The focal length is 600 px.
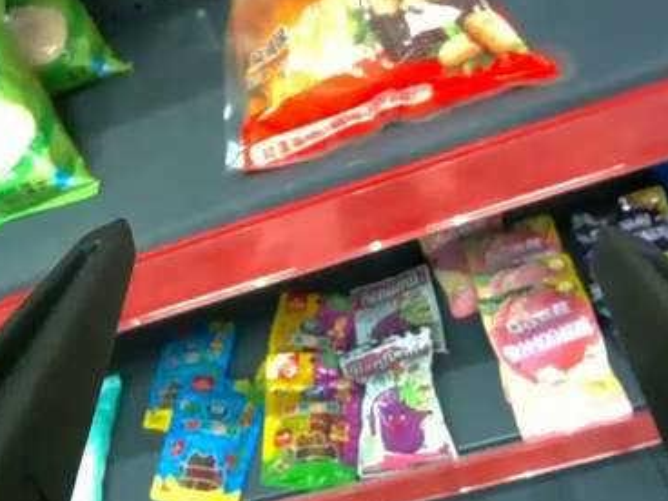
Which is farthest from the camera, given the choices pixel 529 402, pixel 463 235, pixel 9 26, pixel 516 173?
pixel 463 235

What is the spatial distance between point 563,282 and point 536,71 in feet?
1.245

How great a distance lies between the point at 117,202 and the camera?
1.193 feet

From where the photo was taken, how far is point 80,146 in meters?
0.422

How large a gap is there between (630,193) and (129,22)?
56.8cm

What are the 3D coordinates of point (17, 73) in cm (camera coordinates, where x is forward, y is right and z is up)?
(38.2, -20.2, 11.2)

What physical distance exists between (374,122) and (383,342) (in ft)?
1.286

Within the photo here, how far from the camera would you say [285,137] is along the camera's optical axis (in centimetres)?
32.9

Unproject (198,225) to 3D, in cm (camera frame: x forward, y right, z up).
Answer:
(32.4, -7.3, 1.3)

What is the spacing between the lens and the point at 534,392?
606 mm

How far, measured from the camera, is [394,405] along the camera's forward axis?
626mm

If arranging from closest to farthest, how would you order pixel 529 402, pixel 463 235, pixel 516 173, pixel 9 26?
pixel 516 173 → pixel 9 26 → pixel 529 402 → pixel 463 235

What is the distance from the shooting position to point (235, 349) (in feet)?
2.493

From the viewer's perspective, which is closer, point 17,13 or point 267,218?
point 267,218

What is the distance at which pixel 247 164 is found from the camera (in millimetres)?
336

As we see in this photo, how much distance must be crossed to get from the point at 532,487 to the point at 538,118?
75.1 centimetres

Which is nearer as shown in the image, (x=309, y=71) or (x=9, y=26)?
(x=309, y=71)

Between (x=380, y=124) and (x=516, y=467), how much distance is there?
1.409 ft

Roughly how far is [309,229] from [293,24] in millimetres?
111

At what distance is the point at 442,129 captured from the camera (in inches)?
12.11

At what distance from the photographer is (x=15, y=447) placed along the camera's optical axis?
7.5 centimetres

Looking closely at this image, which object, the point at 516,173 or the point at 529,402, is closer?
the point at 516,173

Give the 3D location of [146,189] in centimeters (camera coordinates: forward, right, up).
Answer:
(36.2, -11.3, 3.6)
